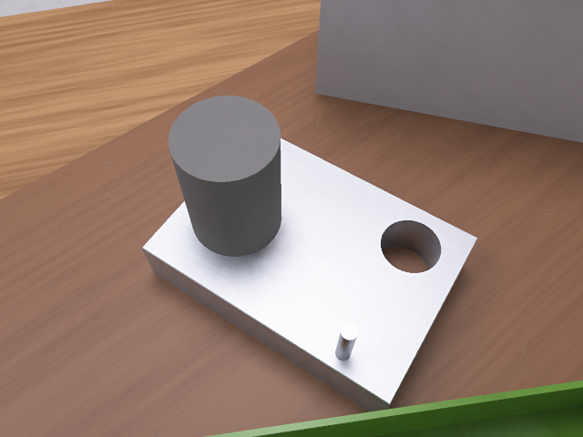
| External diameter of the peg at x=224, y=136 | 5.1 centimetres |
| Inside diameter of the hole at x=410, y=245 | 3.3 centimetres |
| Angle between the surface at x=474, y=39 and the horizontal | 90° |
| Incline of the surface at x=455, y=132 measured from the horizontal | 0° |
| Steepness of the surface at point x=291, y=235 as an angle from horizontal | 0° |
